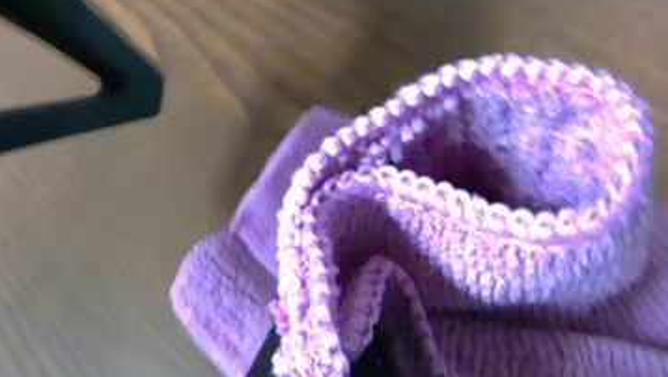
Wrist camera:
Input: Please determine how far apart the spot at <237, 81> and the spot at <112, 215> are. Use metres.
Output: around 0.085 metres
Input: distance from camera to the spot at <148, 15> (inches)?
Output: around 12.9 inches
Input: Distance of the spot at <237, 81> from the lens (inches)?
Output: around 11.4 inches
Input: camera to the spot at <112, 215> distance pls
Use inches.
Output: around 10.9 inches
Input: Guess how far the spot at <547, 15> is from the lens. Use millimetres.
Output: around 256 millimetres
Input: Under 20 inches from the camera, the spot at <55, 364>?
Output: yep
